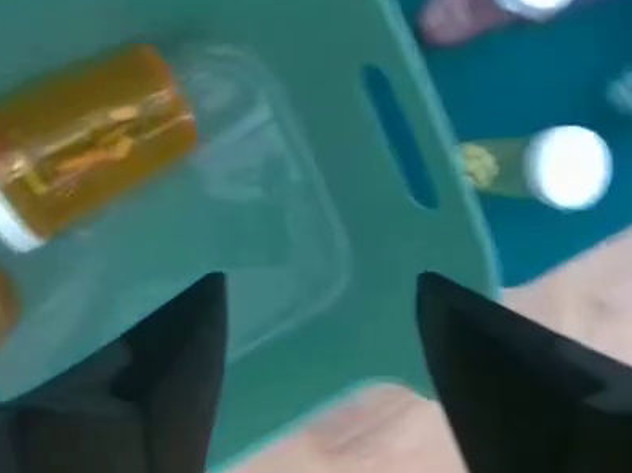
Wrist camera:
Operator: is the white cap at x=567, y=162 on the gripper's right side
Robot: Yes
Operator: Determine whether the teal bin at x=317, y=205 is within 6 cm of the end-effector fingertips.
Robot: No
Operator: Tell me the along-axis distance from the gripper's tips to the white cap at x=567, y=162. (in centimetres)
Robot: 6.2 cm
